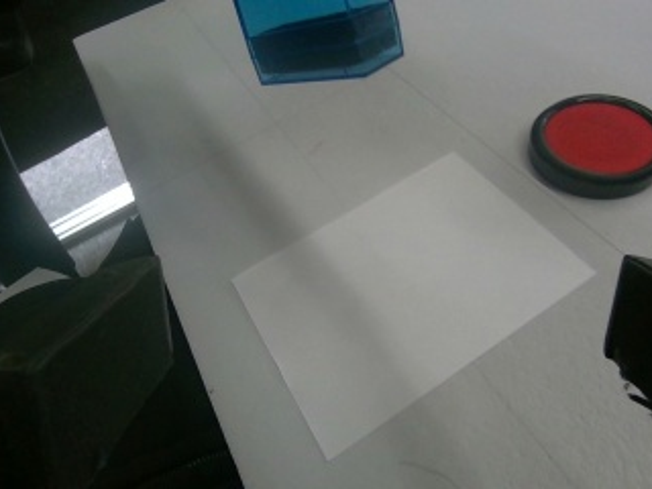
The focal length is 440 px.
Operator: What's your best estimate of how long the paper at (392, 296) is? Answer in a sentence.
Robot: The estimated length of the paper at (392, 296) is 5.8 inches.
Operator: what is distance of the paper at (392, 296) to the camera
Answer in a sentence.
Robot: In camera coordinates, the paper at (392, 296) has a depth of 8.5 inches.
